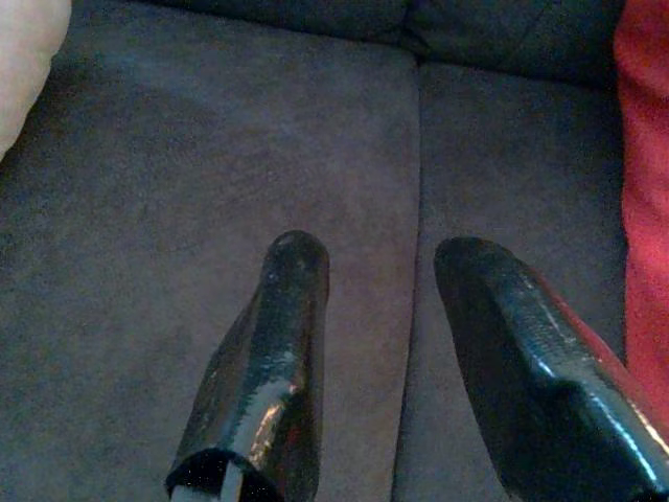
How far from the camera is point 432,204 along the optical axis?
340 mm

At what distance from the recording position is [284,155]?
32.8 cm

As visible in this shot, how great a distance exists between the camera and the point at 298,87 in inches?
14.81

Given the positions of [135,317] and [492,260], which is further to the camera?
[135,317]

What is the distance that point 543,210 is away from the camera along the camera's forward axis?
0.337m

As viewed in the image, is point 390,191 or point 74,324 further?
point 390,191

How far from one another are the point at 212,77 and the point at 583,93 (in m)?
0.366

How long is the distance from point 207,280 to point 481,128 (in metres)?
0.284

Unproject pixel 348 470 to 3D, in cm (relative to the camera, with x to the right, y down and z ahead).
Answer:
(0.8, 13.5, 25.0)

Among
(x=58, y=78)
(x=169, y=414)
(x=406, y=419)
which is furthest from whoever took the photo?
(x=58, y=78)

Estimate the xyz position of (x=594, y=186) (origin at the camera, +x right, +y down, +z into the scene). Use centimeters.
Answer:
(21.6, -4.7, 35.2)

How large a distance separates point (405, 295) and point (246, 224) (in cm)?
12.1

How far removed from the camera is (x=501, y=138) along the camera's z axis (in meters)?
0.387

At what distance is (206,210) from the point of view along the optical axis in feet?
0.953

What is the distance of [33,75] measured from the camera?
0.294 m

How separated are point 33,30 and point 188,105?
4.31 inches

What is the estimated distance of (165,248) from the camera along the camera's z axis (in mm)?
273

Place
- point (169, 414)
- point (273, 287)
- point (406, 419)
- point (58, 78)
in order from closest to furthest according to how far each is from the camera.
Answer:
1. point (273, 287)
2. point (169, 414)
3. point (406, 419)
4. point (58, 78)

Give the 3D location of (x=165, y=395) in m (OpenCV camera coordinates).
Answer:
(-0.096, 0.086, 0.238)

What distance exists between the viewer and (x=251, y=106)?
0.352 meters

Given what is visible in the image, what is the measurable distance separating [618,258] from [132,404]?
0.343 meters

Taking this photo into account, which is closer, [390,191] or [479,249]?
[479,249]

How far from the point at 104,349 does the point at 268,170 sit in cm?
16.1
